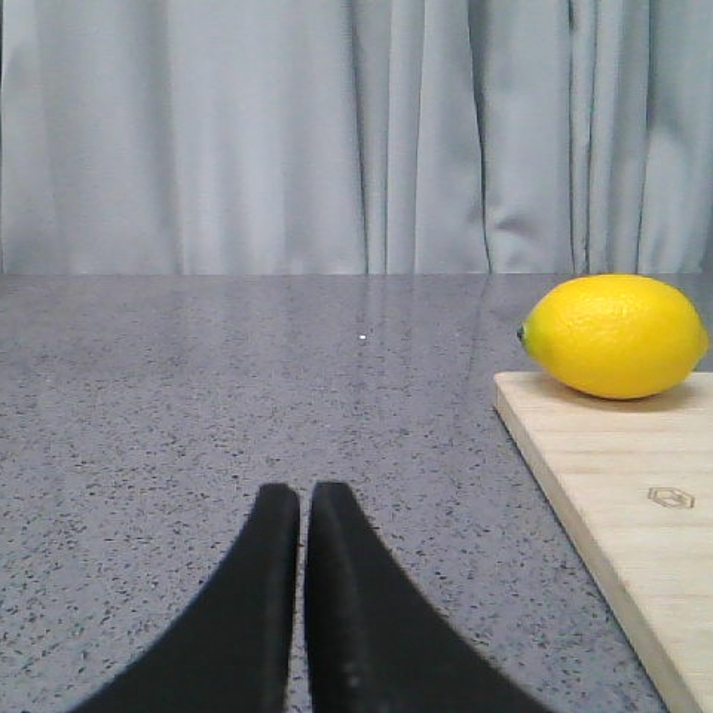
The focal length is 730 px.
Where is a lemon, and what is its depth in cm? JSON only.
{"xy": [612, 334], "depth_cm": 35.9}
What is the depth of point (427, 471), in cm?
35.2
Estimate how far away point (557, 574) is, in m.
0.277
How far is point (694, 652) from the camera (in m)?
0.214
